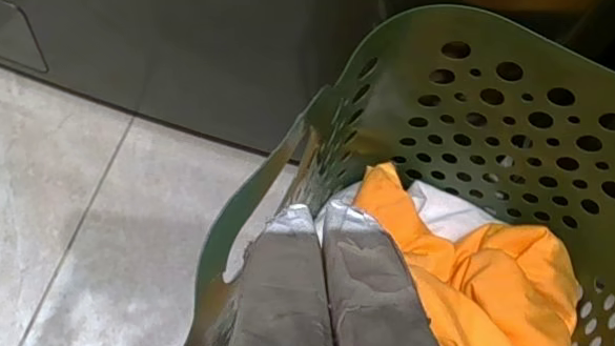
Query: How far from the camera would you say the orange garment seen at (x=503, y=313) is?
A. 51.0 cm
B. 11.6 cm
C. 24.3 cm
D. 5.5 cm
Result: A. 51.0 cm
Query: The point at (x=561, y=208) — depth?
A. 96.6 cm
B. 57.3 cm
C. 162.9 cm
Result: B. 57.3 cm
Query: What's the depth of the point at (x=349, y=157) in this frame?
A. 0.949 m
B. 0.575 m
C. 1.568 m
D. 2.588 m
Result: B. 0.575 m
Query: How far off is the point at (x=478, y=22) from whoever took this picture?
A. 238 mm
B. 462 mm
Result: B. 462 mm
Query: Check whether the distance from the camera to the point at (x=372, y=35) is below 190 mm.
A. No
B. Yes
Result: A. No
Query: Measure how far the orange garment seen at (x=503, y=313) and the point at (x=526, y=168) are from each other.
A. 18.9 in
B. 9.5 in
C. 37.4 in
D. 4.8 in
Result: D. 4.8 in
